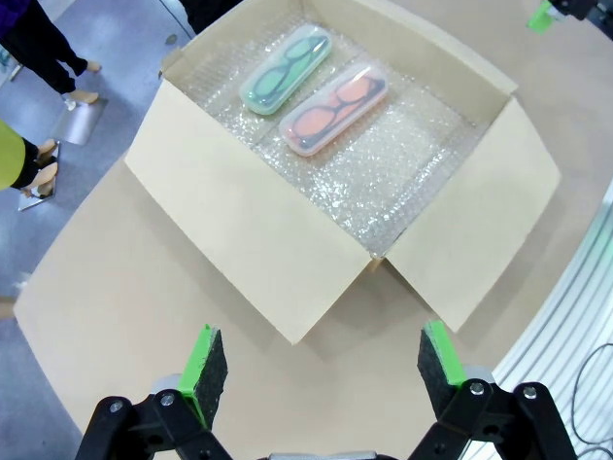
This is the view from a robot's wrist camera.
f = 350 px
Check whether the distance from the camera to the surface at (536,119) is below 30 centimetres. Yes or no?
No

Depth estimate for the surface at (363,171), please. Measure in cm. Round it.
43 centimetres

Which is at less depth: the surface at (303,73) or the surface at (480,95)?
The surface at (480,95)

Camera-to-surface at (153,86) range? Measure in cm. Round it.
164 centimetres

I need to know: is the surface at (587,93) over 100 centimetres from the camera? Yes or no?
No

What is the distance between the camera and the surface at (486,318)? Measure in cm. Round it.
38 centimetres

